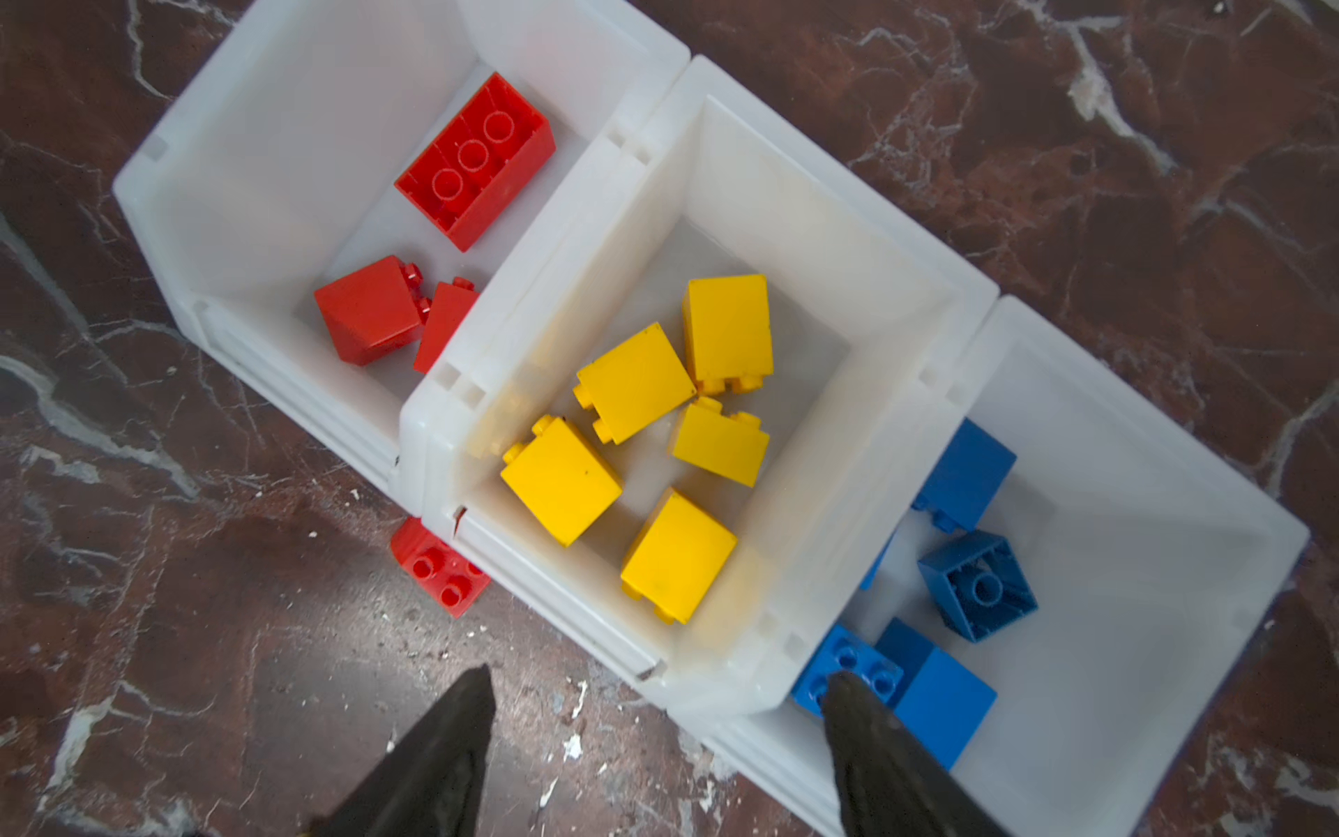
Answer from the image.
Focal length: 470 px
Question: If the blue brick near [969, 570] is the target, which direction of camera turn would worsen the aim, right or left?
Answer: left

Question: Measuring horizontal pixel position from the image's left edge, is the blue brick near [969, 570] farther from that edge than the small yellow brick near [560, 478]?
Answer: yes

